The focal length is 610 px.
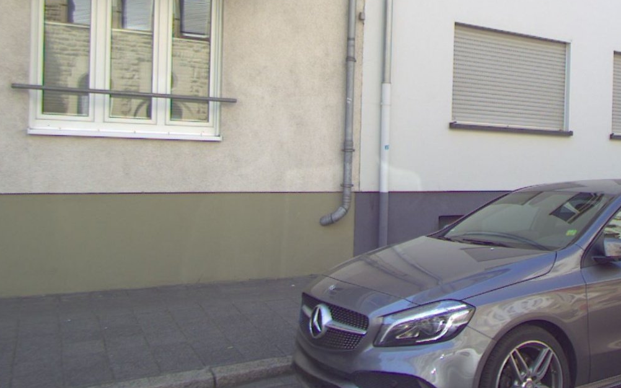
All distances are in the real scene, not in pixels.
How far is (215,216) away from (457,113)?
3.63 meters

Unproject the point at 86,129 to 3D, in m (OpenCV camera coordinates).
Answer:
(-2.28, -0.65, 6.71)

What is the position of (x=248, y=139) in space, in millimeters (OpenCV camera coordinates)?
(-696, -611, 7223)

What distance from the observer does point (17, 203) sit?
6.48 m

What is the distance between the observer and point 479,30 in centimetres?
851

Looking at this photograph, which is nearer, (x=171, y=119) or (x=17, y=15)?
(x=17, y=15)

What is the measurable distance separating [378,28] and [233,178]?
2.57 meters

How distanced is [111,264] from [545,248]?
15.9 ft

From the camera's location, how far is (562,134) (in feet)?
30.2

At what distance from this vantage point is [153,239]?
22.8 ft

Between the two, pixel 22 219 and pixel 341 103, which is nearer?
pixel 22 219

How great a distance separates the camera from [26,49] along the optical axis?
6.47 metres

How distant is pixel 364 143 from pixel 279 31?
5.54 feet

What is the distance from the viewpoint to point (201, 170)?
706 centimetres

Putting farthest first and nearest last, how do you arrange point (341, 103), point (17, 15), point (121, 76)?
point (341, 103) → point (121, 76) → point (17, 15)

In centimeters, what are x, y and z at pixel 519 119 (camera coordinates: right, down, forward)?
(318, -107, 890)

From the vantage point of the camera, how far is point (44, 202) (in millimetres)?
6558

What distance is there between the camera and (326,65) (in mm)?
7528

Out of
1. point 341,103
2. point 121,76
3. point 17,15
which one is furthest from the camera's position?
point 341,103

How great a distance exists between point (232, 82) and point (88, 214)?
2.01 meters

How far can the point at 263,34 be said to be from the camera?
7183 millimetres

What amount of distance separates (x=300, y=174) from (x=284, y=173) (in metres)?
0.21

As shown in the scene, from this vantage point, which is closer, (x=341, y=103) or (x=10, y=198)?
(x=10, y=198)
